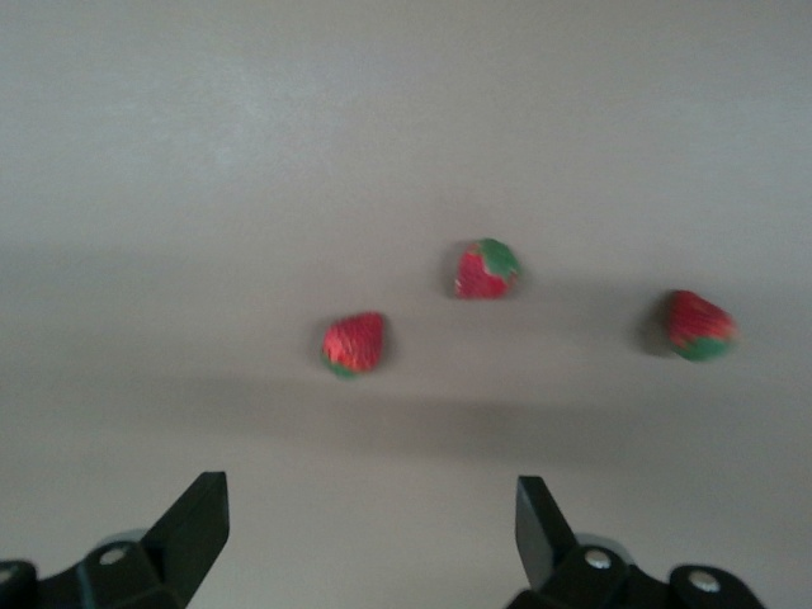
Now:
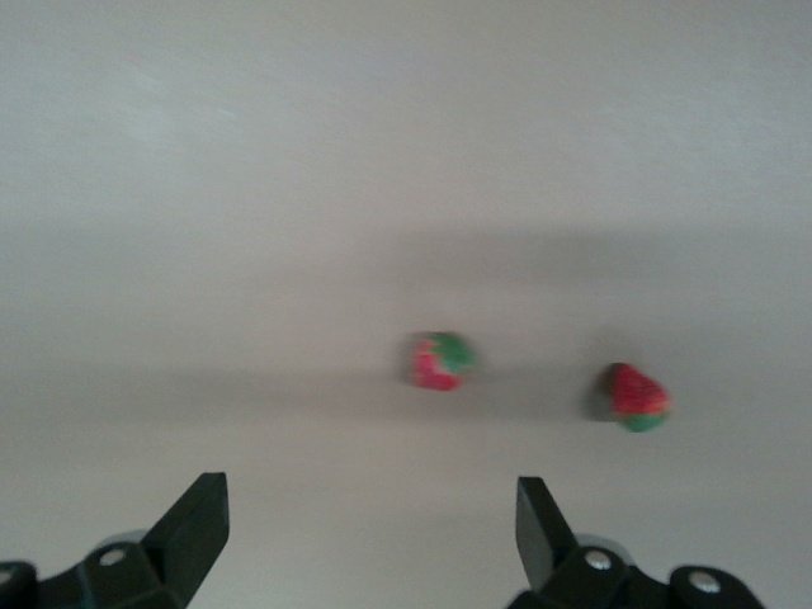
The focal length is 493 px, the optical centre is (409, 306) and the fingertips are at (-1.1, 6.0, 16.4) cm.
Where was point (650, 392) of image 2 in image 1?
[714, 316]
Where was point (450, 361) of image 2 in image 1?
[499, 261]
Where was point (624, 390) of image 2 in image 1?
[685, 314]
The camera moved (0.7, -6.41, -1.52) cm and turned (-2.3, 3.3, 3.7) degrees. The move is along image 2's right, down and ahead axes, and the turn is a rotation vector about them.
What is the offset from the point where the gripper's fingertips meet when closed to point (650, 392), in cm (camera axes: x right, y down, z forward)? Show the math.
In image 1: (714, 316)
Lens distortion: small
With the camera's turn undone = (714, 316) rotated by (2.3, -3.3, -3.7) degrees = (676, 278)
Shift in y = 278 - 392 = -114 px
Pixels from centre = 278 - 306 = -28 px
Depth = (focal length · move down - pixels from centre · move ahead) / shift = (493 · (-6.41) - (-28) · (-1.52)) / (-114) = (-3160.13 - 42.56) / (-114) = -3202.69 / (-114) = 28.1 cm
Right of the camera ≈ 13.9 cm
Down from the camera ≈ 5.0 cm
Offset = (right, down, depth) - fingertips = (13.9, 5.0, 28.1) - (-1.1, 6.0, 16.4) = (15.0, -1.0, 11.7) cm
Is that point where the fingertips would close? no
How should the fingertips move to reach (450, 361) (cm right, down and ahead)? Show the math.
In image 1: (499, 261)
Lens distortion: small
With the camera's turn undone = (499, 261) rotated by (2.3, -3.3, -3.7) degrees = (467, 237)
Shift in y = 237 - 361 = -124 px
Pixels from centre = 237 - 306 = -69 px
Depth = (focal length · move down - pixels from centre · move ahead) / shift = (493 · (-6.41) - (-69) · (-1.52)) / (-124) = (-3160.13 - 104.88) / (-124) = -3265.01 / (-124) = 26.3 cm
Right of the camera = (x - centre x) · depth / focal length = (450 - 409) · 26.3 / 493 = 2.2 cm
Down from the camera = (y - centre y) · depth / focal length = (361 - 306) · 26.3 / 493 = 2.9 cm
Offset = (right, down, depth) - fingertips = (2.2, 2.9, 26.3) - (-1.1, 6.0, 16.4) = (3.3, -3.1, 9.9) cm
Is that point where the fingertips would close? no
